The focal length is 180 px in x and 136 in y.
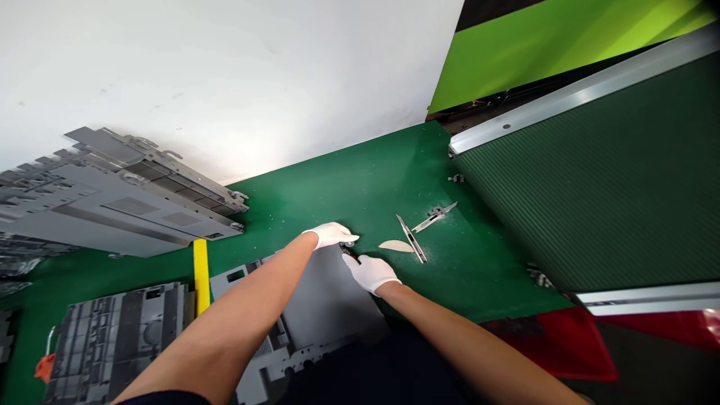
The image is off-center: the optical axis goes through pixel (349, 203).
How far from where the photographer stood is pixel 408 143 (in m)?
0.60

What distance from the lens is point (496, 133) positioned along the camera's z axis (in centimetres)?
39.5

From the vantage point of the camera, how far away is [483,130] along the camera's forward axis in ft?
1.31

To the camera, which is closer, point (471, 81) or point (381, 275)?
point (381, 275)

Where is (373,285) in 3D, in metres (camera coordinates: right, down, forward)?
(0.051, 0.226, 0.373)

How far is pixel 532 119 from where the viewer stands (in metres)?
0.36

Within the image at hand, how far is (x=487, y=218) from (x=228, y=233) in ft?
2.50

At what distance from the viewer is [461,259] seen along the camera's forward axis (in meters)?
0.46

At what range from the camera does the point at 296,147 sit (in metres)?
0.58

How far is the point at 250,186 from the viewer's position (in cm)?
65.3

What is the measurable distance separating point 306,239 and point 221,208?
41.6cm

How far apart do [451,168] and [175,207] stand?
2.472 ft

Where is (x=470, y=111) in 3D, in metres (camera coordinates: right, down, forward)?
(0.818, -0.828, 1.206)

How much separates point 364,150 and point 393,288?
0.53m

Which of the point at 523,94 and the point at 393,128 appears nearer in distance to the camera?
the point at 393,128

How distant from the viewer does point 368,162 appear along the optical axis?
0.60 m

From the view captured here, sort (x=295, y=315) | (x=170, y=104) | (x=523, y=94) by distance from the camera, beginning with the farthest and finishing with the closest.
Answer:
1. (x=523, y=94)
2. (x=295, y=315)
3. (x=170, y=104)

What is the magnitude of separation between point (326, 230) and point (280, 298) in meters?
0.18

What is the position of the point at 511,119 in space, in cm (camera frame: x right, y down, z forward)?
(34.2, -23.5, 37.6)

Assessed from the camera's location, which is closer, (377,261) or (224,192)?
(377,261)

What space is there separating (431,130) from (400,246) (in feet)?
1.67

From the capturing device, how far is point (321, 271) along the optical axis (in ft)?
1.52

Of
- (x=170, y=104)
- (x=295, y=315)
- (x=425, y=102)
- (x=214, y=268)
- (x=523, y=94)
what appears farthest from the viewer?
(x=523, y=94)
